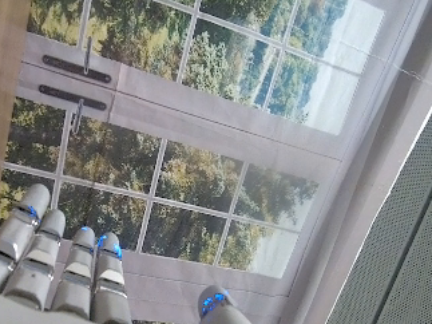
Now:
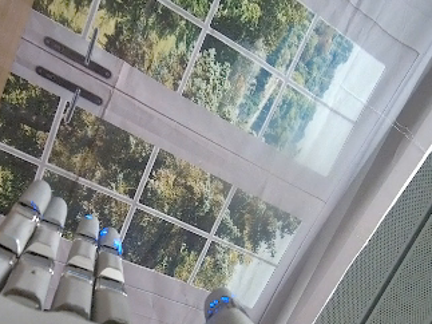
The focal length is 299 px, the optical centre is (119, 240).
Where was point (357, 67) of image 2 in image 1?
[355, 19]
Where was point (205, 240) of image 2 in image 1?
[224, 220]
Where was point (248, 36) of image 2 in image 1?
[238, 12]
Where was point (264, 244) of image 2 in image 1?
[284, 213]
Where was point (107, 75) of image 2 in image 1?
[107, 80]
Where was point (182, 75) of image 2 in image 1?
[179, 64]
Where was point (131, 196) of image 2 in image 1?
[146, 191]
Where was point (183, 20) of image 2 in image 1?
[173, 10]
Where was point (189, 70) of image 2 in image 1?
[185, 58]
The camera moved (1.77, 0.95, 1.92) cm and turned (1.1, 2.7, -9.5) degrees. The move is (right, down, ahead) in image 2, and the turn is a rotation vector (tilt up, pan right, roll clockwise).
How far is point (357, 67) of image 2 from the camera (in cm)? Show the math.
Match in image 1: (355, 19)
Lens distortion: small, but non-square pixels can throw off triangulation
Estimated depth: about 62.8 cm
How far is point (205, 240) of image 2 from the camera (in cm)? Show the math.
Match in image 1: (224, 220)
Lens distortion: small
Without the rotation = (224, 220) rotated by (-1.1, -2.7, 9.5) degrees = (210, 242)
Shift in x = 210 - 205 = 5 px, too small to triangulate
Estimated depth: about 68.8 cm
